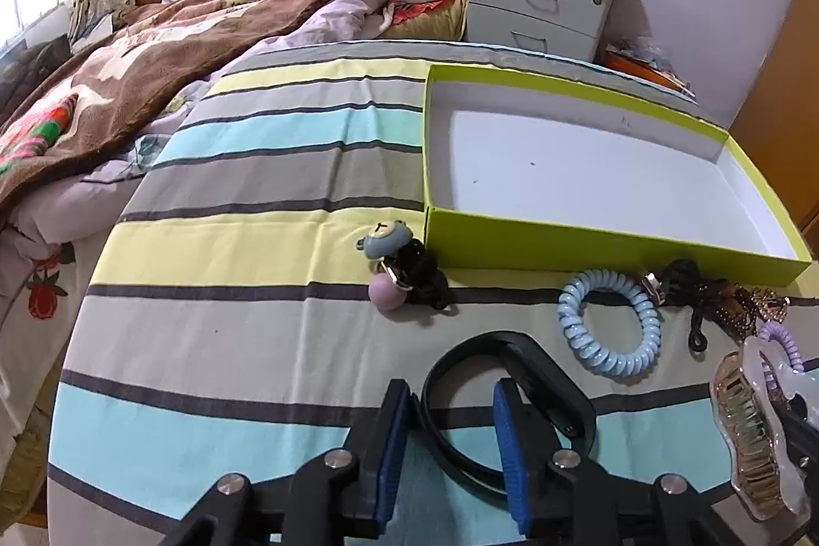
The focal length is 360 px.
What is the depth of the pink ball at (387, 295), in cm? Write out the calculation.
Physical span ~ 1.5 cm
Edge pixels: (371, 280), (399, 306)
Apparent span = sqrt((399 - 371)**2 + (306 - 280)**2) = 38 px
Depth = focal length * physical span / apparent span = 360 * 1.5 / 38 = 14.2 cm
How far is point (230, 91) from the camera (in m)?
0.241
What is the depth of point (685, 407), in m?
0.135
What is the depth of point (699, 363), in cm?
14.9
